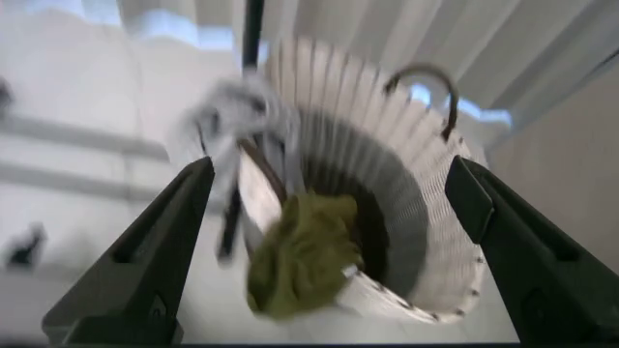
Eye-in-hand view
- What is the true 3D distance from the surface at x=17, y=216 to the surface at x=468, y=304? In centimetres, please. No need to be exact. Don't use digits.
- Ninety-six centimetres.
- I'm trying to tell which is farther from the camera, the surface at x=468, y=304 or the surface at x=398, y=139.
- The surface at x=398, y=139.
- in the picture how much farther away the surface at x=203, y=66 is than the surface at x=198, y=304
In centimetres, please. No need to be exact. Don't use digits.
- Forty-two centimetres.
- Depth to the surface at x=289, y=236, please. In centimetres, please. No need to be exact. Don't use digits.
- Thirty-five centimetres.
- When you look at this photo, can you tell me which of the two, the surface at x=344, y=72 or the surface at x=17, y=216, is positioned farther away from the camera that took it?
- The surface at x=17, y=216.
